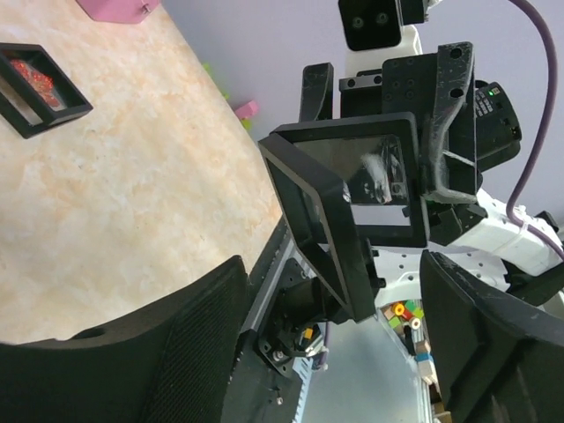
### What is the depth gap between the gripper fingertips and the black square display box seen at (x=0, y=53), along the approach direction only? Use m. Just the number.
0.208

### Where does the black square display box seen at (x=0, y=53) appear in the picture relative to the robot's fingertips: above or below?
above

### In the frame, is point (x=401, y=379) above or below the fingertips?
below

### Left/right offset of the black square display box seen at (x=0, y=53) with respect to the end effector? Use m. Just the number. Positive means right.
-0.269

